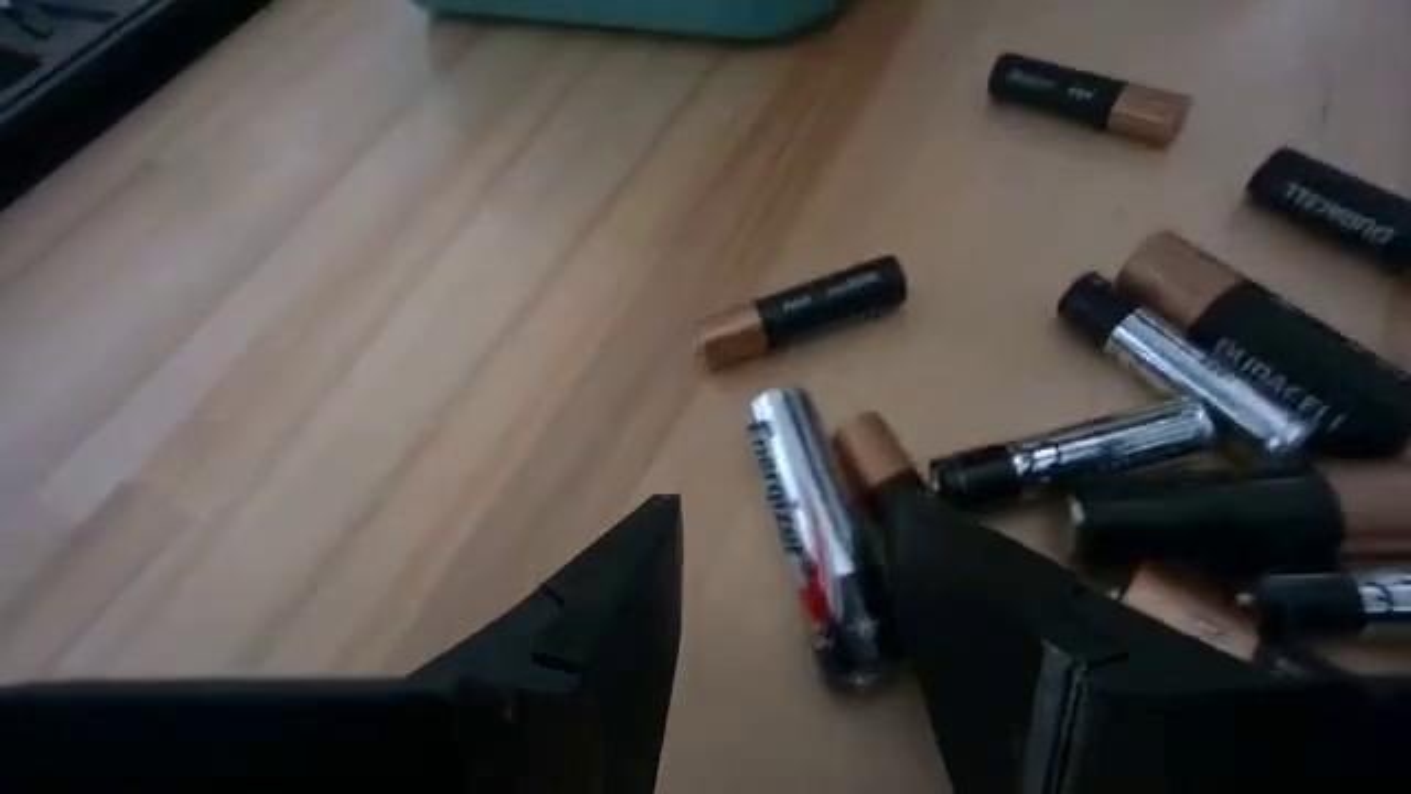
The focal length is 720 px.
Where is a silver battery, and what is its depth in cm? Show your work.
Position in the image: (816, 521)
Endpoints: (776, 388), (866, 688)
Apparent size = sqrt((866 - 776)^2 + (688 - 388)^2) = 313 px
True size ≈ 5.1 cm
Distance = focal length * true size / apparent size = 720 * 5.1 / 313 = 11.7 cm
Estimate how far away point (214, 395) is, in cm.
17.2
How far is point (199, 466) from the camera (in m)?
0.161
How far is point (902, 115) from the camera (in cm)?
17.9
